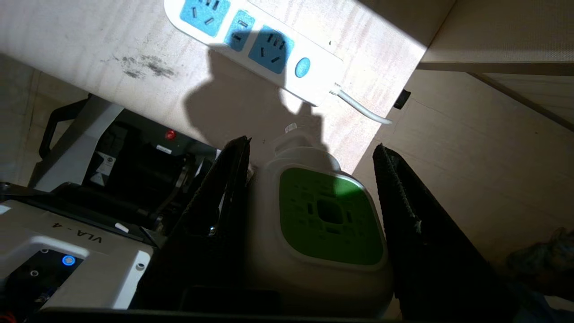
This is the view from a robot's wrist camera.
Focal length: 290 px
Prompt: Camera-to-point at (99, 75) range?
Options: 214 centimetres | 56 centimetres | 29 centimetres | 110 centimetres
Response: 29 centimetres

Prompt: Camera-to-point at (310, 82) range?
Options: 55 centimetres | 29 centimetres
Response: 29 centimetres

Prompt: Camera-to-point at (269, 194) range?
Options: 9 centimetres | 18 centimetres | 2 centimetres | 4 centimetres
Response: 9 centimetres

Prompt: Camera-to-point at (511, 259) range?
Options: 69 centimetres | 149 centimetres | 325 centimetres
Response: 149 centimetres

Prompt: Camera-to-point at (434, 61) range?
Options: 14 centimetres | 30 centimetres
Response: 30 centimetres

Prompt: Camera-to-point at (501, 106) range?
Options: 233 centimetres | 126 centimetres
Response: 126 centimetres

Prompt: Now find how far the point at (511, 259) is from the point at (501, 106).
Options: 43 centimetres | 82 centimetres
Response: 82 centimetres

